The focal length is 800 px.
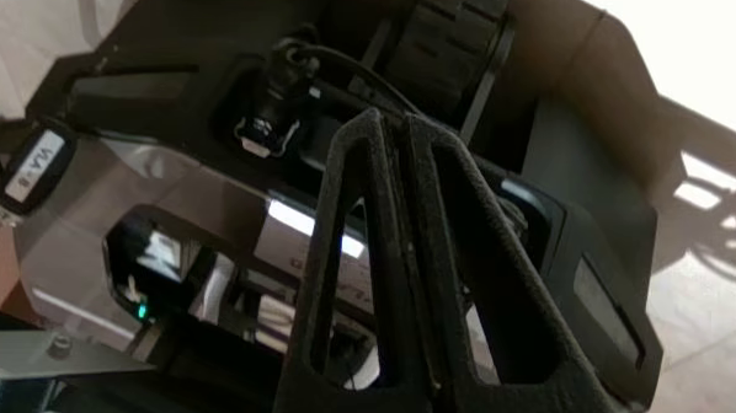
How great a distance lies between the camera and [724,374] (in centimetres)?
88.8

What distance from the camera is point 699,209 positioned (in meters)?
0.67

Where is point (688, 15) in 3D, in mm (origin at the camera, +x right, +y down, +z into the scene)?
(205, -123, 509)

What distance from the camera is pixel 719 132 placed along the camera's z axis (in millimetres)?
583

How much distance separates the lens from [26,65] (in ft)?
3.14

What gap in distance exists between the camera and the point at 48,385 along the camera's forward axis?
371mm

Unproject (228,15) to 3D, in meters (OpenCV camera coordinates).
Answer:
(-0.106, -0.146, 0.592)

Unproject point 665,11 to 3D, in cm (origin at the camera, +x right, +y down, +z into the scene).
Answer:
(19.3, -12.7, 51.4)

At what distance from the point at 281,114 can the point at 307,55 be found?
34mm

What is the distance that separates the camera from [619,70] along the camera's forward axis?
0.57 m

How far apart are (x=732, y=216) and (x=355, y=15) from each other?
348 millimetres

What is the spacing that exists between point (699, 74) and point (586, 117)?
9.6 cm

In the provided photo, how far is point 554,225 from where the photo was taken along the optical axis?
42.0 cm

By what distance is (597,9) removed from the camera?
1.749ft

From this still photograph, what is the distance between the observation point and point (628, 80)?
575 millimetres

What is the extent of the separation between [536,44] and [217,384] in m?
0.33

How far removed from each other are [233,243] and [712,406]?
0.74 metres

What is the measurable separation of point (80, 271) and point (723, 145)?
497 millimetres
